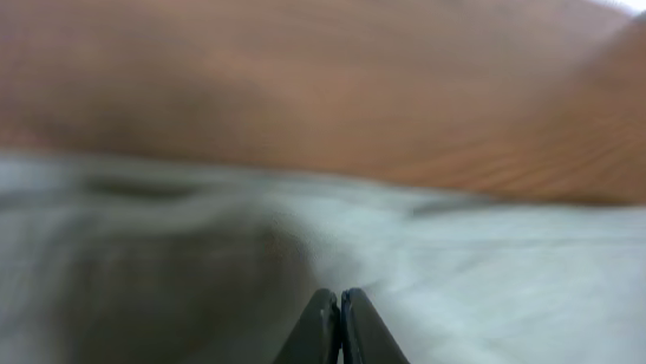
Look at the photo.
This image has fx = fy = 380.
- How far away from the viewer does point [253, 30] sit?
Options: 798mm | 179mm | 378mm
- 179mm
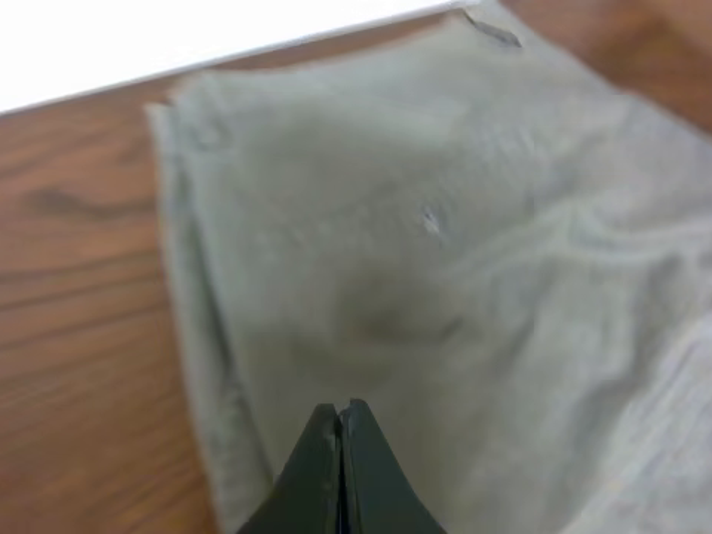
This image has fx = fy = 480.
- How far away from the viewer does point [616, 123] sit?
Options: 262mm | 530mm
- 262mm
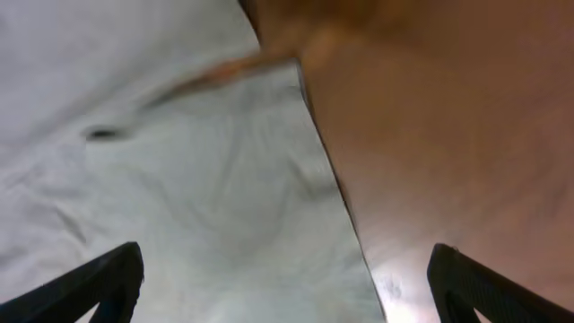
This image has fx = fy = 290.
- How far away from the viewer does point [114, 166] sit?
Options: 393mm | 574mm | 269mm | 184mm
- 269mm
